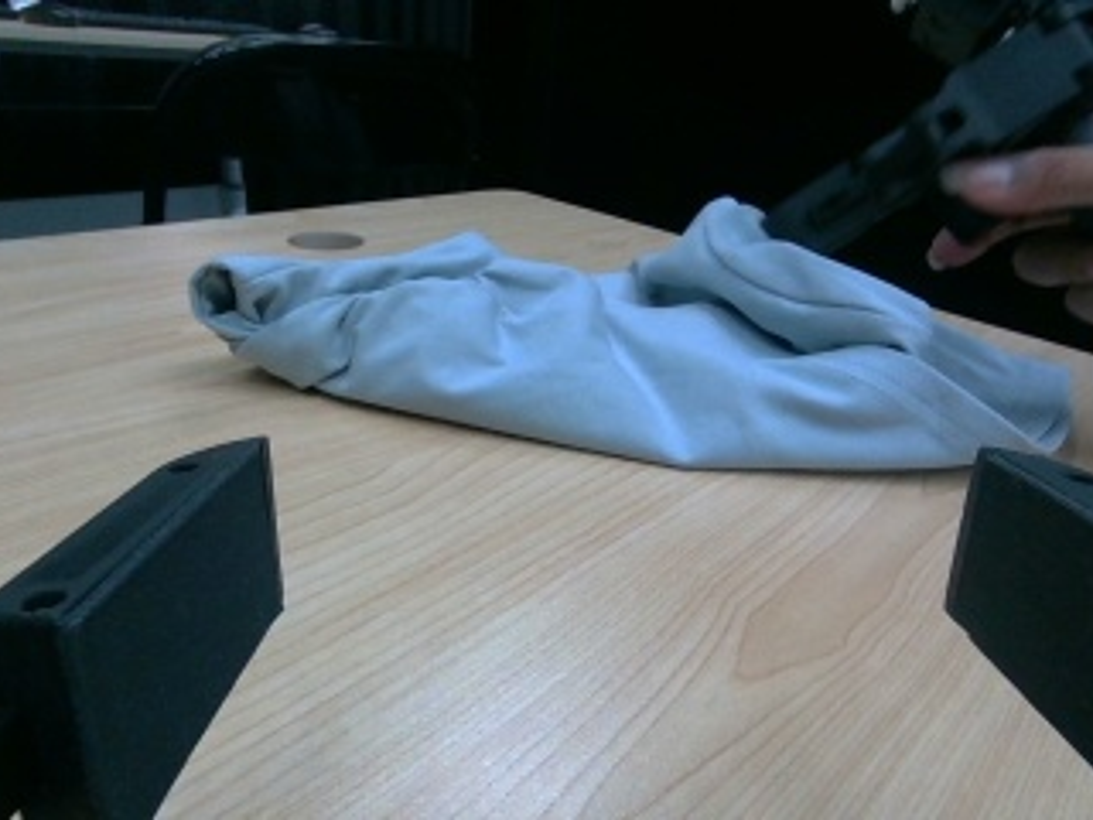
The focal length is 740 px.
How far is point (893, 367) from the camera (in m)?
0.260
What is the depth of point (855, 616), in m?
0.195
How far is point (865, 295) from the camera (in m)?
0.279
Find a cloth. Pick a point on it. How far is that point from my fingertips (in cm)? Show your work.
Where the fingertips would meet: pixel (603, 453), depth ~ 11.2 cm
Cloth: pixel (729, 357), depth ~ 27.1 cm
Ahead = object depth - fingertip depth = 27.1 - 11.2 = 15.9 cm
Right of the fingertips ~ 6.1 cm
Down from the fingertips ~ -2.6 cm
Distance = sqrt(ahead**2 + right**2 + down**2) = sqrt(15.9**2 + 6.1**2 + (-2.6)**2) = 17.2 cm
